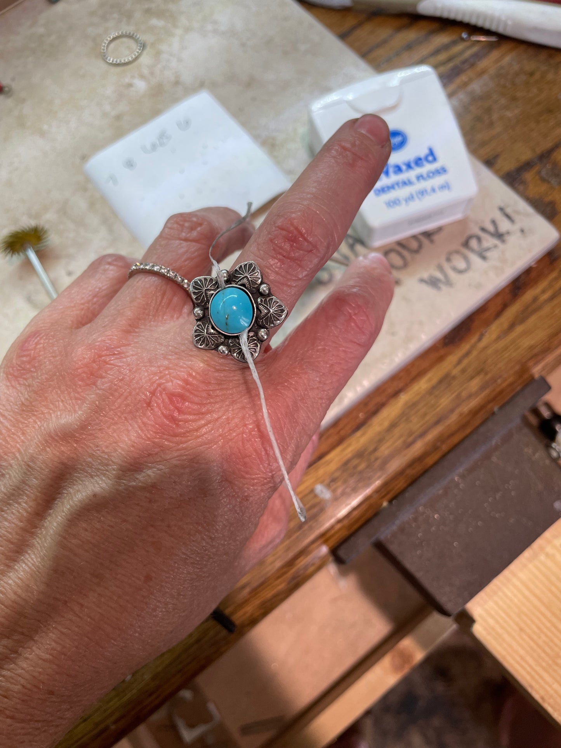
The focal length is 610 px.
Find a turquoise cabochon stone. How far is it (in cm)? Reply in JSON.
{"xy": [232, 310], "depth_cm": 14.2}
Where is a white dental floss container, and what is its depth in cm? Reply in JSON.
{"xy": [413, 158], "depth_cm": 20.8}
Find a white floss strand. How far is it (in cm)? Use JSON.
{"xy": [256, 378], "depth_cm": 14.2}
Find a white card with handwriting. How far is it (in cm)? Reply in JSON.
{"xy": [184, 167], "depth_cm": 23.0}
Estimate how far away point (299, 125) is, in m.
0.237
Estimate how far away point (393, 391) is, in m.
0.204
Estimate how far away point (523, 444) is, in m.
0.202
